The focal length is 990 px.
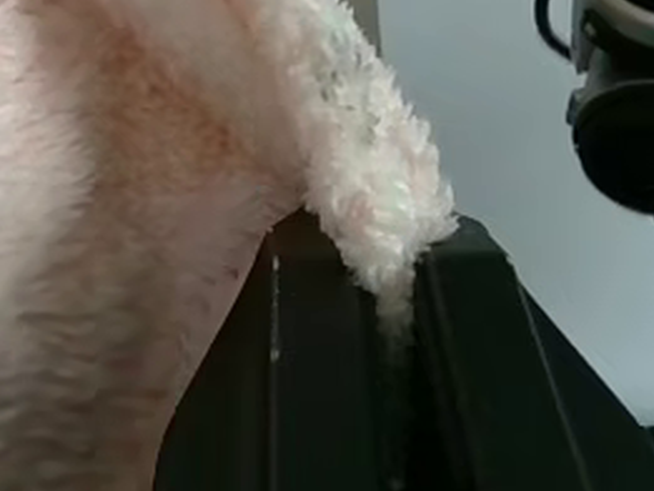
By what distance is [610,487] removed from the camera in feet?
0.219

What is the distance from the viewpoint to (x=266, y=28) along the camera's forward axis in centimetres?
7.7

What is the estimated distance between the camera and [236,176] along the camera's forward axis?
0.096 meters

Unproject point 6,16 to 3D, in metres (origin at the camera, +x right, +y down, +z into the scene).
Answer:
(-0.032, -0.023, 0.095)

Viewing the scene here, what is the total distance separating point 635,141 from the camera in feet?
1.089

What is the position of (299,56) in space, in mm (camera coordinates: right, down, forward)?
(-2, -15, 78)

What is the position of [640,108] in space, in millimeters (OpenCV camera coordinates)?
(101, -45, 325)

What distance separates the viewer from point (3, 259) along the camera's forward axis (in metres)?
0.089

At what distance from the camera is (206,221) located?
0.097 metres

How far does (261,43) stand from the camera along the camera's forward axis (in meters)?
0.078

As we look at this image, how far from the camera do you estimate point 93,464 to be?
0.087 meters

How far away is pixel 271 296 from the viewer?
75mm
